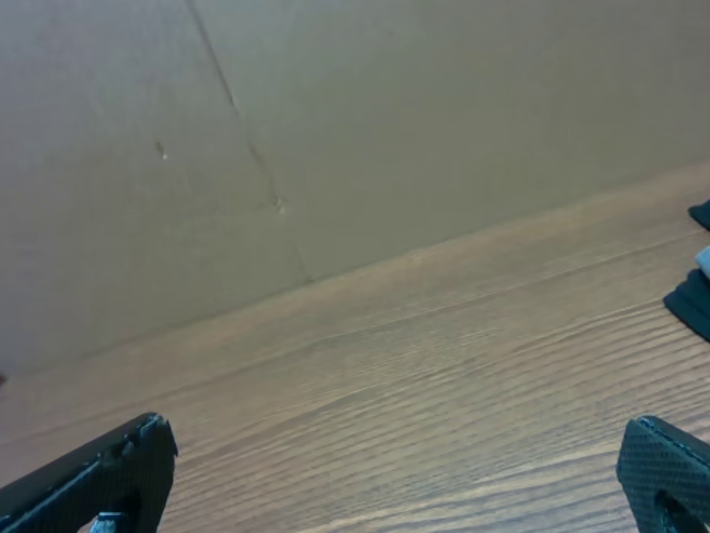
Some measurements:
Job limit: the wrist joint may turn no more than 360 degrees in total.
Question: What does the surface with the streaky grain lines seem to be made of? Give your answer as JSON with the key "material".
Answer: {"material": "wood or a wood-look laminate"}

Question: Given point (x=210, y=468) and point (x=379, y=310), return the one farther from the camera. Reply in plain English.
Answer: My answer is point (x=379, y=310).

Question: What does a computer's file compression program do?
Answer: It makes files take up less storage space by encoding their data more efficiently.

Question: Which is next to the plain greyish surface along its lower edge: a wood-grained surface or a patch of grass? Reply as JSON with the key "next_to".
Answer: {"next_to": "wood-grained surface"}

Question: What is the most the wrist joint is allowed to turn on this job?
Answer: The wrist joint may turn at most 360 degrees in total.

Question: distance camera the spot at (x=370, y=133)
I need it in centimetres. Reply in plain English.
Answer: Somewhere near 57.8 cm.

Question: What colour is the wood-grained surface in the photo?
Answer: The wood-grained surface is brown.

